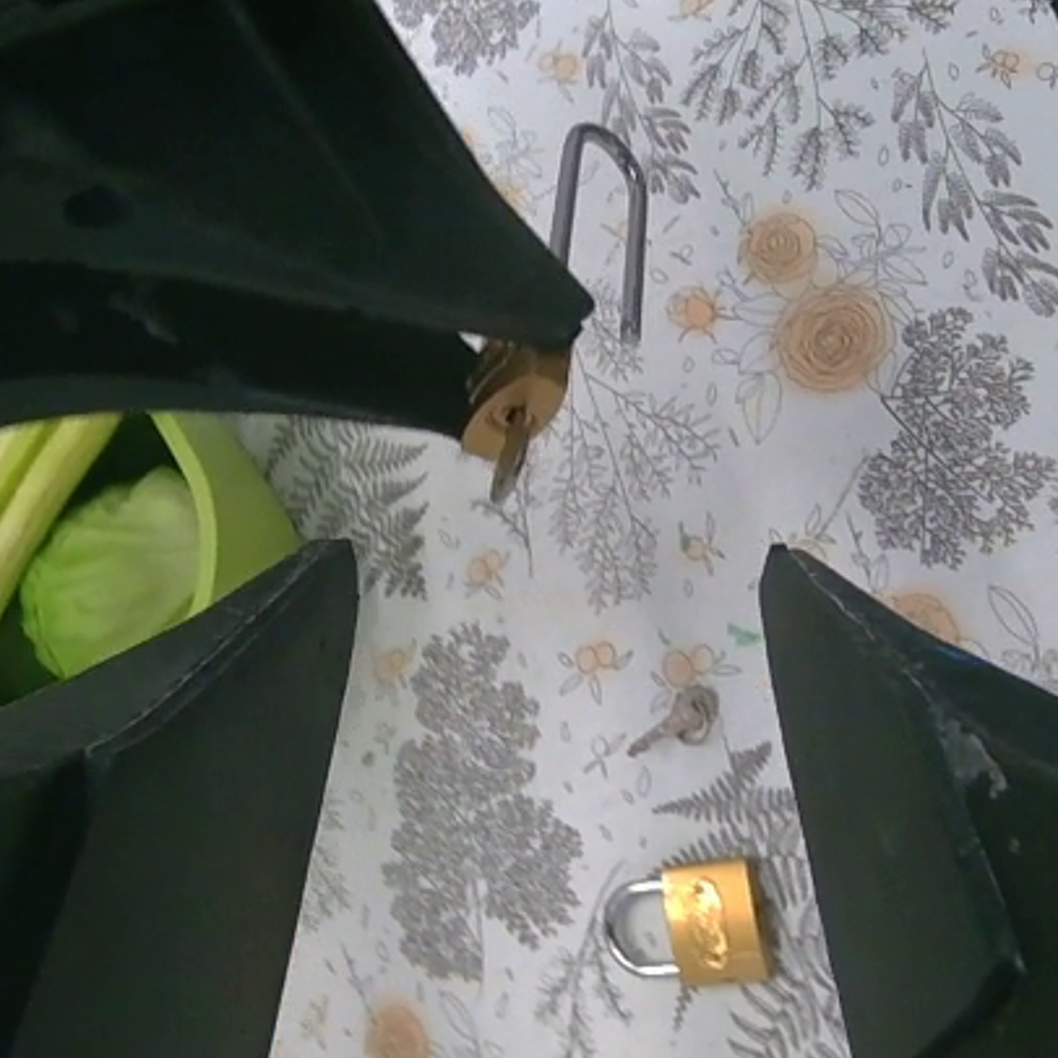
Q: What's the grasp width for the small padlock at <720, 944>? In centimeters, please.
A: ~3.7 centimeters
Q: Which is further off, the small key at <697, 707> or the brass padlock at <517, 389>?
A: the small key
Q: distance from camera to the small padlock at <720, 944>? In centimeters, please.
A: ~32.5 centimeters
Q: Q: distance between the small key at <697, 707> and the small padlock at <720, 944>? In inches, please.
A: ~2.9 inches
